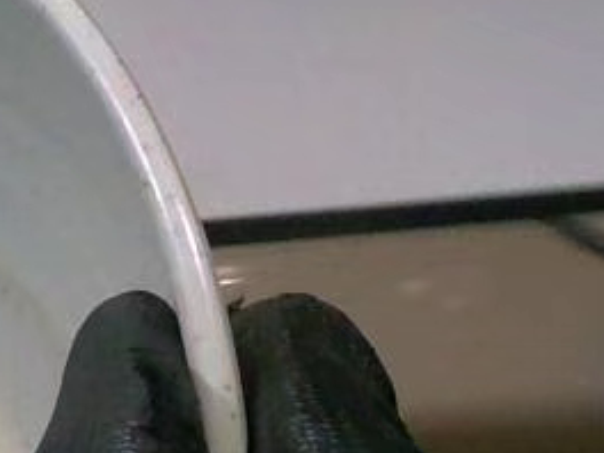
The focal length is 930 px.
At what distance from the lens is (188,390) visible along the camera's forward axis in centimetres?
7.2

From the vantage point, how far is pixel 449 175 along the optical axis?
1.319 feet

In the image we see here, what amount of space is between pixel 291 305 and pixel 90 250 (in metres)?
0.037

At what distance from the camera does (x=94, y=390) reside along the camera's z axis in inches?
2.79

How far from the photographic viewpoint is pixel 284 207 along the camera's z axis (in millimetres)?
384

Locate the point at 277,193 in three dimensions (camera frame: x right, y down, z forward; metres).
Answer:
(-0.011, -0.014, 0.393)

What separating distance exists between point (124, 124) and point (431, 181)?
1.068 ft

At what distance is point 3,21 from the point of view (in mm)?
97

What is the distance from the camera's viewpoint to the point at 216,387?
2.88 inches

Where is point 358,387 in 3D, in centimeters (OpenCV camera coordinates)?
(0.4, 1.2, 7.3)

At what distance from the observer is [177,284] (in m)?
0.077

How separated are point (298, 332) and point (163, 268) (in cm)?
1.3

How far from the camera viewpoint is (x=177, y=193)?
81 mm

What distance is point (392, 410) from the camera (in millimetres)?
73

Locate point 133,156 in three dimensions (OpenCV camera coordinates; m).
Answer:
(-0.015, -0.006, 0.080)
